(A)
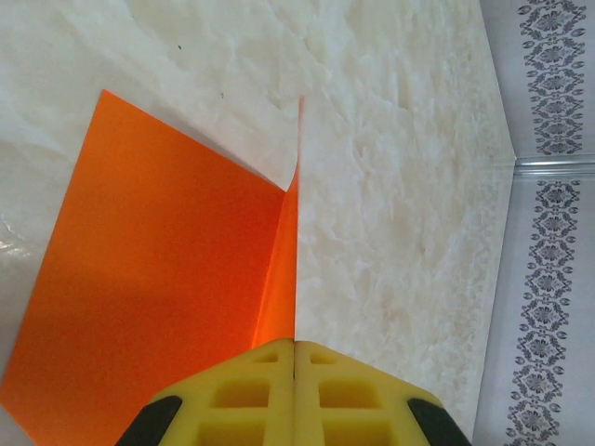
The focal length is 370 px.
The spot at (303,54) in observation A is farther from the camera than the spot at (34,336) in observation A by 89 mm.
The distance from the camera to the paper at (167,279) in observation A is 142 mm.
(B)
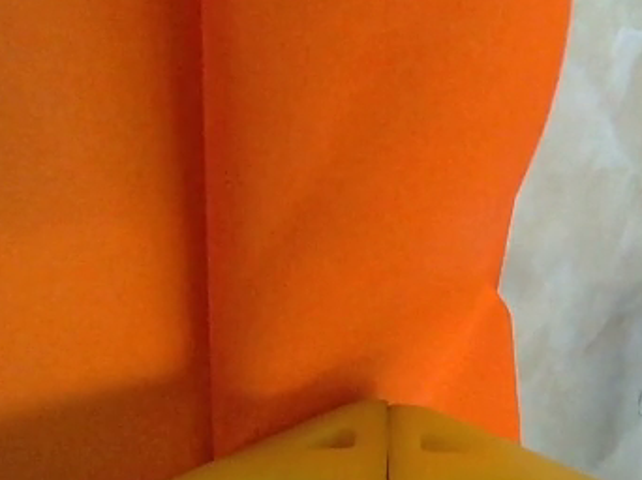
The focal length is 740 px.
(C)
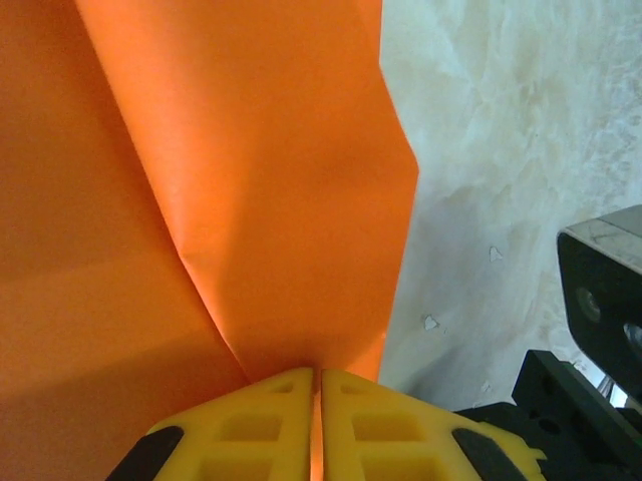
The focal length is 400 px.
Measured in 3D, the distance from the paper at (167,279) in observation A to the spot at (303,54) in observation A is 138 mm.
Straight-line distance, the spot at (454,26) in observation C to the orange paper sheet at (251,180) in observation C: 87 mm.
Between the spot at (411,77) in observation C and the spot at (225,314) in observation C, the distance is 80 mm.
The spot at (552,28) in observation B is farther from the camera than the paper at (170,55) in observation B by 35 mm.
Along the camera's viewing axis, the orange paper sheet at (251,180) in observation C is 74 mm out.
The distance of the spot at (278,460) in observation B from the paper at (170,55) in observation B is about 42 mm.
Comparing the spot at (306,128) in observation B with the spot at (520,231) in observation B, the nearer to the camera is the spot at (306,128) in observation B.
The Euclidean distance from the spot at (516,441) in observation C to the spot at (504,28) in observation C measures 137 mm.
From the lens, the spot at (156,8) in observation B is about 64 mm away.
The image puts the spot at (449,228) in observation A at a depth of 416 mm.
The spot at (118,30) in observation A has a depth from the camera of 122 mm.
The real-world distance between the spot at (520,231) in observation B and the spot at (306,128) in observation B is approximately 58 mm.
